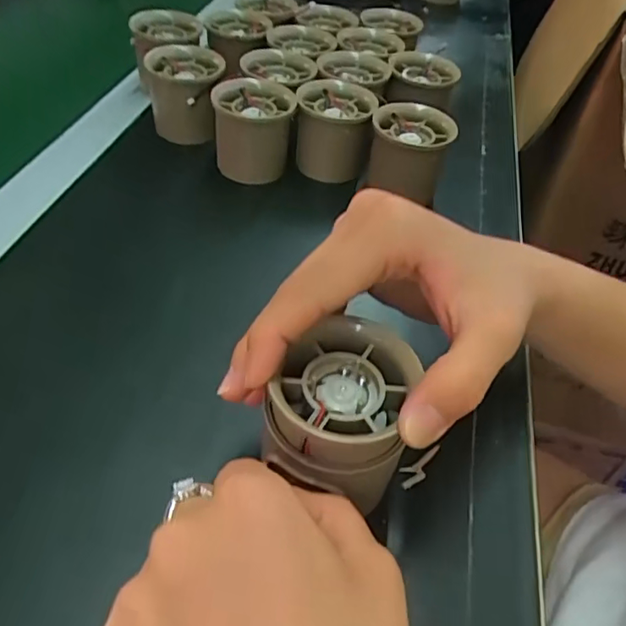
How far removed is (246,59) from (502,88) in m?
0.29

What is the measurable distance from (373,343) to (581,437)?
21.36 inches

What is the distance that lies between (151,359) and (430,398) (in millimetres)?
298

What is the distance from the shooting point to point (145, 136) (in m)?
0.44

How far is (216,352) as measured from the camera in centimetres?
43.8

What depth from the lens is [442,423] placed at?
0.19 meters

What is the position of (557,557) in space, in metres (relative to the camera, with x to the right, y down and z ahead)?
(0.177, 0.177, 0.411)

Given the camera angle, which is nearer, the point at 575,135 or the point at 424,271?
the point at 424,271

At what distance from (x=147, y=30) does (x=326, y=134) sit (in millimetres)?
197

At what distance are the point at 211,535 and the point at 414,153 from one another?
0.944ft

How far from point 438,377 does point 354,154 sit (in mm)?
250

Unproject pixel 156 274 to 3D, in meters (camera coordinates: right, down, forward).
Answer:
(-0.119, -0.029, 0.432)

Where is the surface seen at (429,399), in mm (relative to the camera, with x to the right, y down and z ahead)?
(38, 28, 186)

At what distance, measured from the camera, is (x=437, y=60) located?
1.510 ft

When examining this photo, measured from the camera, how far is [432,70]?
0.46 metres

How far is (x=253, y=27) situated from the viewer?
0.48m

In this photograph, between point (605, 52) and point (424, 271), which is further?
point (605, 52)

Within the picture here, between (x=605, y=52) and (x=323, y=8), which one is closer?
(x=605, y=52)

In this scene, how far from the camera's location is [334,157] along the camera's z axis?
401 mm

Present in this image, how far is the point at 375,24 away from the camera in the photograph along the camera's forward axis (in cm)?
51.6

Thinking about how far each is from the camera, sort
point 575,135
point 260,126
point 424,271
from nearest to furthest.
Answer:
point 424,271 < point 260,126 < point 575,135

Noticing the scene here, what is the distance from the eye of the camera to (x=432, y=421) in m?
0.19

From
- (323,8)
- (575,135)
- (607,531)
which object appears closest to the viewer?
(607,531)
